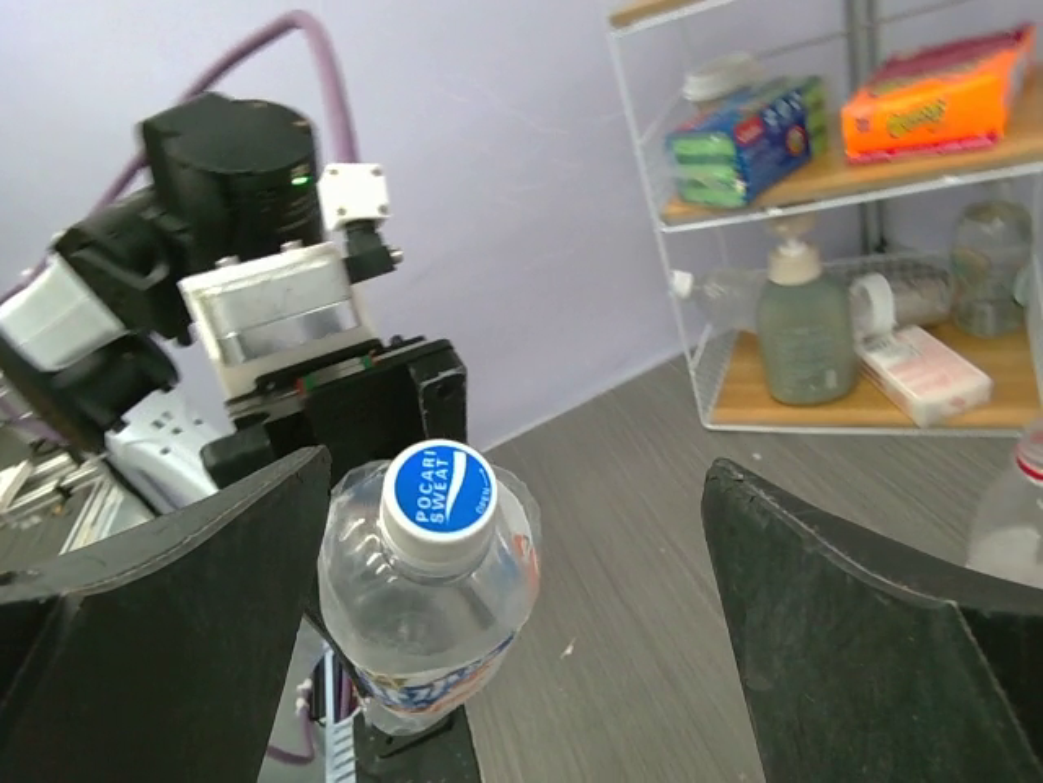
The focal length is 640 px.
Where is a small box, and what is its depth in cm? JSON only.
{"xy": [910, 366], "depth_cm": 60.5}
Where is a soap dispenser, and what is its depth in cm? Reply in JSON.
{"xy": [805, 335], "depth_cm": 59.9}
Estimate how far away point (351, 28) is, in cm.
62.6
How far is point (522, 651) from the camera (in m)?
0.558
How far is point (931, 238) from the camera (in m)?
0.811
